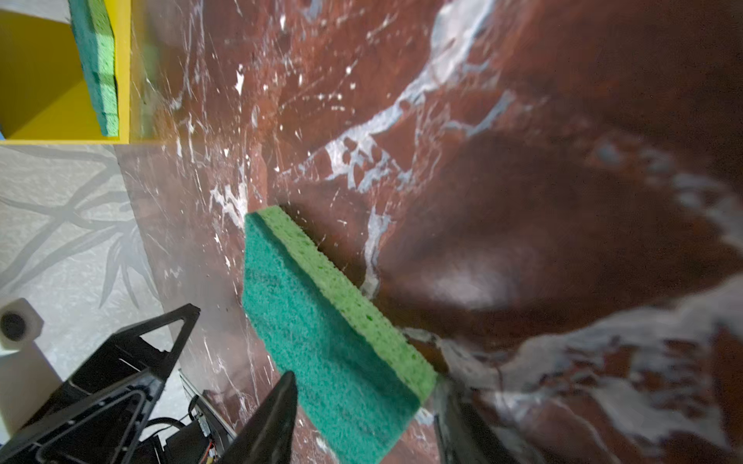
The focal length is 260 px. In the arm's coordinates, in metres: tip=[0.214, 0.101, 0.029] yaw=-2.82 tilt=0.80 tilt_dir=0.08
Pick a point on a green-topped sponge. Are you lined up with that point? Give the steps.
Green-topped sponge: pixel (365, 377)
Spot straight below the gripper: (361, 380)
Offset right in the image ≈ 0.001 m
Offset up in the image ≈ 0.002 m
Image right, in the arm's axes = (cos(yaw), sin(yaw)) = (cos(-2.82), sin(-2.82)) = (-0.949, -0.316)
Image up, in the arm's axes = (-sin(yaw), cos(yaw)) = (0.316, -0.949)
Move = offset right × image right + offset up × image up = 0.001 × (-0.949, -0.316) + 0.002 × (0.316, -0.949) = (0.000, -0.002) m
Target = tip + move = (0.214, 0.101) + (0.000, -0.002) = (0.214, 0.099) m
Distance to move = √(0.000² + (-0.002)²) = 0.002 m
Lined up (within 0.02 m)? 0.002 < 0.02, so yes
